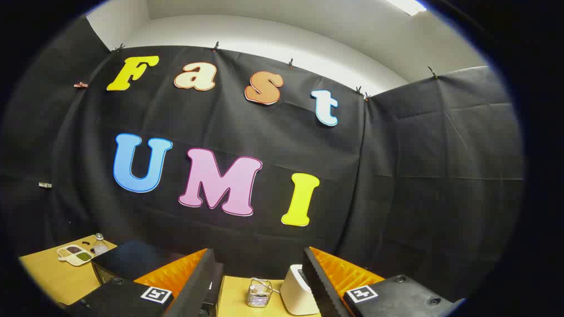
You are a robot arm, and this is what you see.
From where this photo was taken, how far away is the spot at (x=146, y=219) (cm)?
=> About 63 cm
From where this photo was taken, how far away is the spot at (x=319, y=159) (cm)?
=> About 91 cm
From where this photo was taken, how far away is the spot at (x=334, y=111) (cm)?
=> About 101 cm
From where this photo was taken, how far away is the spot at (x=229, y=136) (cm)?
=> About 82 cm
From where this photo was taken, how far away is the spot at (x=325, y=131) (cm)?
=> About 96 cm
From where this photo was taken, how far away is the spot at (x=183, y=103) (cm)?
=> About 79 cm
